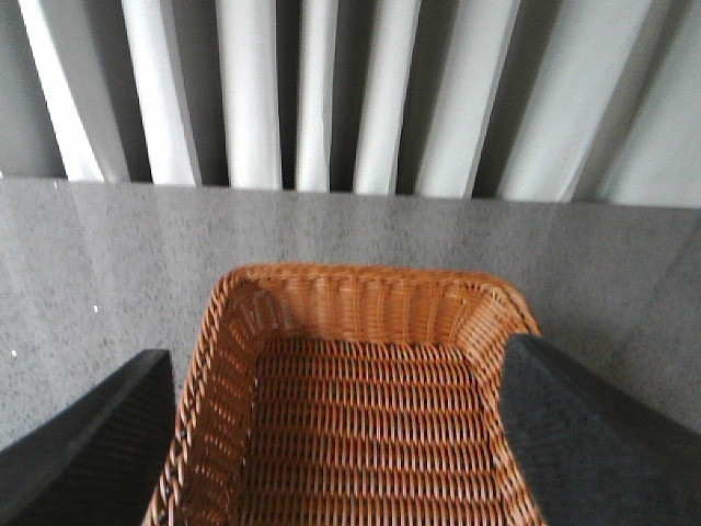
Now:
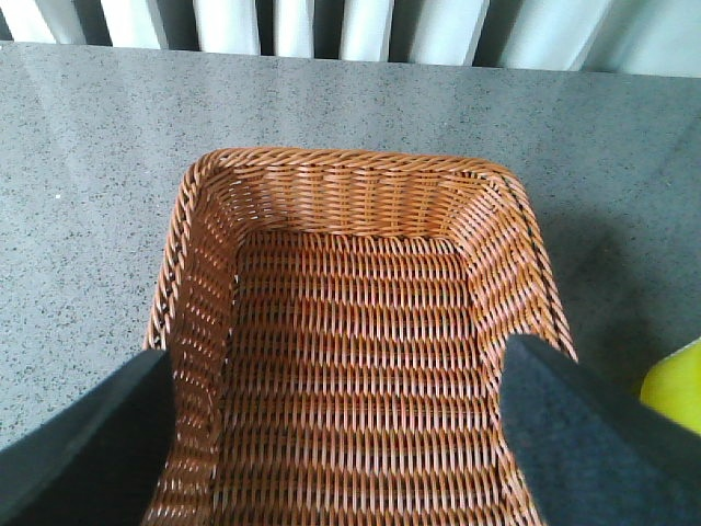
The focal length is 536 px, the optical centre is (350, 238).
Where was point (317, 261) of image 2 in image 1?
[332, 366]
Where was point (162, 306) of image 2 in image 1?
[189, 402]
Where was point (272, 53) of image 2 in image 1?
[293, 188]
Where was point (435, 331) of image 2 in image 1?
[448, 434]
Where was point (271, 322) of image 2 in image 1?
[288, 424]
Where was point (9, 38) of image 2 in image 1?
[64, 177]
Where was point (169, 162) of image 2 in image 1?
[198, 279]
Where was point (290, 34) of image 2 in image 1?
[309, 173]
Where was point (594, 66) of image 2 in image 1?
[583, 198]
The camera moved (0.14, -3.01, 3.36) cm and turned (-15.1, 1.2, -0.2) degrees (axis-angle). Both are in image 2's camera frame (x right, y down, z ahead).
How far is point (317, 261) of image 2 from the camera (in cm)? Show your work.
Match in image 1: (332, 366)
Lens distortion: small
With the camera's turn undone = (332, 366) rotated by (15.1, -1.2, 0.2) degrees = (321, 222)
Parallax in y = 222 - 261 = -39 px
Pixels from centre = 222 - 238 = -16 px
Depth = (focal length * move down - pixels from centre * move ahead) / parallax = (536 * (-3.01) - (-16) * 3.36) / (-39) = (-1613.36 - (-53.76)) / (-39) = -1559.6 / (-39) = 40.0 cm
